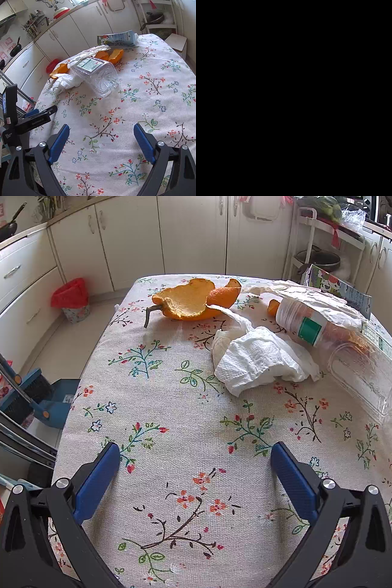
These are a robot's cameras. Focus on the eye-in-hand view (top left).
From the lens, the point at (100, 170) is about 10 centimetres away.
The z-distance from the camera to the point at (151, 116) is 12 centimetres.
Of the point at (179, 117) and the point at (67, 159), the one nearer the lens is the point at (179, 117).
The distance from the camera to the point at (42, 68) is 122 centimetres.
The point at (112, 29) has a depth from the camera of 90 centimetres.
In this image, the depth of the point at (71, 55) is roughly 128 centimetres.
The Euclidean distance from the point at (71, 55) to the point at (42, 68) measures 50 centimetres.
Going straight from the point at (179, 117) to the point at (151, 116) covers 5 centimetres.
